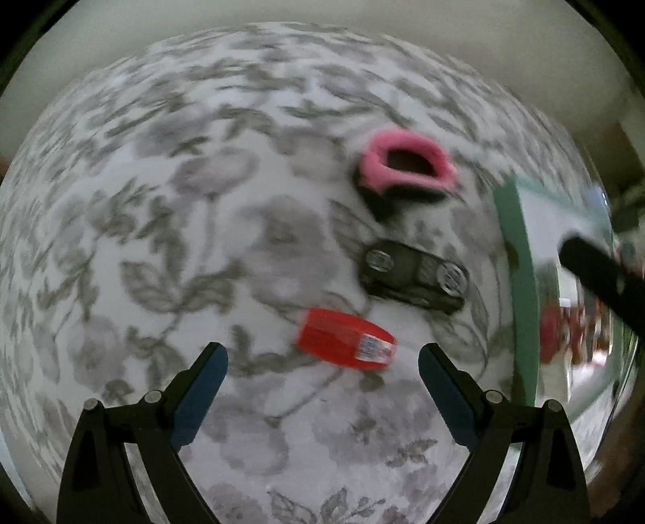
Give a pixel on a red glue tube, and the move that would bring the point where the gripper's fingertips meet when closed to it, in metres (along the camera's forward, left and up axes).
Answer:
(345, 342), offset (-0.006, -0.012, 0.001)

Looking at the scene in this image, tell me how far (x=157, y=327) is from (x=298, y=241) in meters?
0.108

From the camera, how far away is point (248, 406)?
5.10 inches

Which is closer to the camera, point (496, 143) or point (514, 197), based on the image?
point (514, 197)

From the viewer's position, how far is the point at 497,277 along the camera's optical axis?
0.164 m

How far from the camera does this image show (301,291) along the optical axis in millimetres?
147

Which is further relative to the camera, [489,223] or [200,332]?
[489,223]

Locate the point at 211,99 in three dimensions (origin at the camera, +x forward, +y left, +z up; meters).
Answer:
(0.172, 0.104, 0.168)

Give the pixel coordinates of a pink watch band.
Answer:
(407,165)

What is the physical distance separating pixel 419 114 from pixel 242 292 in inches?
8.91

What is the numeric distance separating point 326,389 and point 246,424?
5.5 cm

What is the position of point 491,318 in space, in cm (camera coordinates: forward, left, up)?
(15.6, -13.1, -3.2)

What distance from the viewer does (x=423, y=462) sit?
0.129 metres

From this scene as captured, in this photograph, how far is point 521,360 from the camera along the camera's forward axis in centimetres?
14.0

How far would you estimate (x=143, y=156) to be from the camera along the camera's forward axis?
0.512ft

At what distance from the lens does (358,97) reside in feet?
0.617

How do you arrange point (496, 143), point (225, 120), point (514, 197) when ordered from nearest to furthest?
point (514, 197) < point (225, 120) < point (496, 143)

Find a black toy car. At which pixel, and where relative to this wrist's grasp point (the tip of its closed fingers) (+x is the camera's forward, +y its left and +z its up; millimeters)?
(413,275), offset (0, -51, 36)

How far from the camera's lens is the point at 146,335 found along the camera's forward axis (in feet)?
0.429

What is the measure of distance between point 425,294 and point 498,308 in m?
0.089
